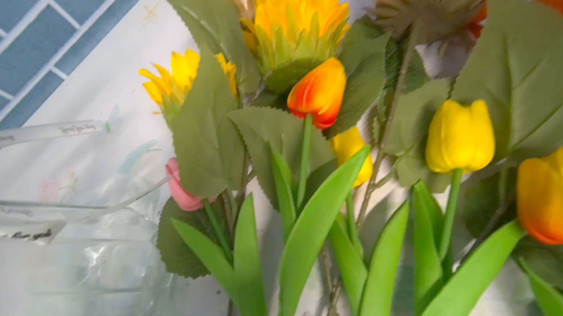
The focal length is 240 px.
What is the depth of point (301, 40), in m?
0.15
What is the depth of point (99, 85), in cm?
28.1
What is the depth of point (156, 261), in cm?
20.3
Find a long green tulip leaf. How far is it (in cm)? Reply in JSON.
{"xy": [448, 310], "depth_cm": 13.2}
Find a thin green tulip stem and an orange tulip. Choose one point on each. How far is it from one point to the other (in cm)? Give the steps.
Thin green tulip stem: at (443, 252), depth ≈ 14.3 cm
Orange tulip: at (317, 94), depth ≈ 14.5 cm
Gap across the image ≈ 11.6 cm
Depth gap = 14.5 - 14.3 = 0.2 cm
Straight-line distance = √(gap across the image² + depth gap²) = √(11.6² + 0.2²) = 11.6 cm
